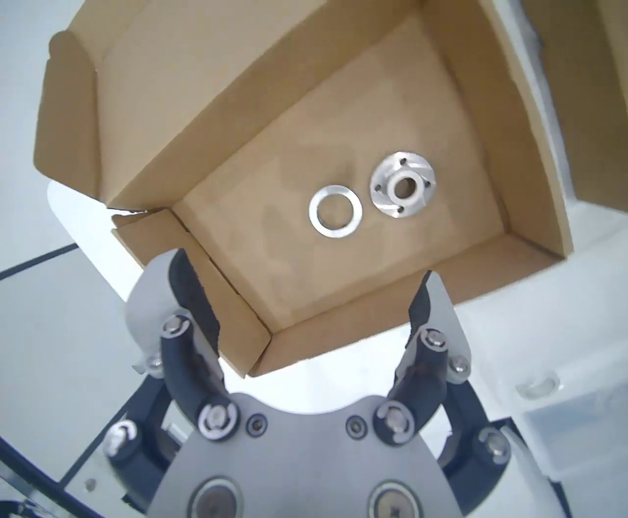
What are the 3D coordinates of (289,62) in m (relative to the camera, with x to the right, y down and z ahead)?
(-0.012, -0.137, 0.155)

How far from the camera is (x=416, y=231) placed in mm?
227

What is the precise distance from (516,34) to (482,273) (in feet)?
0.621

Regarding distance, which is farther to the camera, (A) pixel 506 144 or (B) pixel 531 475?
(B) pixel 531 475

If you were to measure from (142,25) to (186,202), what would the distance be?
0.182 metres

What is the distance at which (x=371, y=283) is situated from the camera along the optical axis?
25.8cm

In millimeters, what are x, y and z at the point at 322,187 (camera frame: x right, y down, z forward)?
(15, -72, 227)

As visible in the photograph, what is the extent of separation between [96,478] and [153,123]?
0.634 m

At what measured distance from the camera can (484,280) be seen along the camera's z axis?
0.187 metres

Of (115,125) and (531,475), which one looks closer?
(115,125)

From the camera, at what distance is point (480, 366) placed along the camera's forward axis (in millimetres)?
283

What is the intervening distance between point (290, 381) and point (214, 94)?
14.00 inches

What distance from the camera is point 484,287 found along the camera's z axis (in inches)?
7.16

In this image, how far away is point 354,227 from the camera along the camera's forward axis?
222 mm

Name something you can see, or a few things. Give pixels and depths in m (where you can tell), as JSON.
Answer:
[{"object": "ring", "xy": [335, 211]}, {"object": "flange", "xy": [403, 185], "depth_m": 0.205}]

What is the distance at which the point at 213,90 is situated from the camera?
0.516ft

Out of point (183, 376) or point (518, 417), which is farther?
point (518, 417)

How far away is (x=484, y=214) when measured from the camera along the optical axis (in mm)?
209
